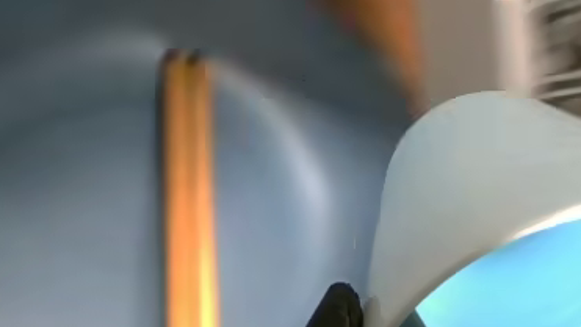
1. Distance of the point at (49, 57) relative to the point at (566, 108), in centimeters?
19.7 centimeters
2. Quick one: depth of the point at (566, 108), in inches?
7.9 inches
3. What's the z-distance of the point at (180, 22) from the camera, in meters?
0.202 meters
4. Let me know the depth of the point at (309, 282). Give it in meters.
0.224 meters
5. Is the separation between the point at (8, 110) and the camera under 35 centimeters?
yes
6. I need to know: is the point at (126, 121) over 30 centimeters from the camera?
no
